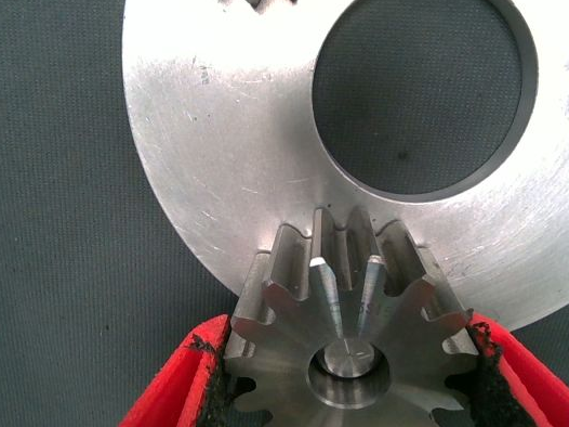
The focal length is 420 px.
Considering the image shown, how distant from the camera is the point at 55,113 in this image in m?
0.105

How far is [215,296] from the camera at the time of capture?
119 mm

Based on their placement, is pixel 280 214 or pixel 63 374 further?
pixel 63 374

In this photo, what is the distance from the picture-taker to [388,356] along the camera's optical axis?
0.077 metres

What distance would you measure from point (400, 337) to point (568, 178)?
58 mm

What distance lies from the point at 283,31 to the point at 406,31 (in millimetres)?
28

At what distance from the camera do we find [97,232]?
11.5 centimetres

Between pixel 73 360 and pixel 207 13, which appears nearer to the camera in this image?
pixel 207 13

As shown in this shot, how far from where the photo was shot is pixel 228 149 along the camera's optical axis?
97mm

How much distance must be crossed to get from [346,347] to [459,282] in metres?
0.040

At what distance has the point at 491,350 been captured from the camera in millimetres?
74

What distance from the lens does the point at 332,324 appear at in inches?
3.00

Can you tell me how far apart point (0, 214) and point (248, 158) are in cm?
7.2

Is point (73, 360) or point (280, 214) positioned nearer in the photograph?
point (280, 214)

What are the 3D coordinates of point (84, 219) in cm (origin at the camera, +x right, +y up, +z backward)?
(-5.3, -0.2, -11.4)

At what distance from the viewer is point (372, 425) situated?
83mm

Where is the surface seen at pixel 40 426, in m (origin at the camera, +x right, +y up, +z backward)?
(-0.081, -0.070, -0.141)

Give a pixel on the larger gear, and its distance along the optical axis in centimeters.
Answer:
[348, 376], 8.6 centimeters
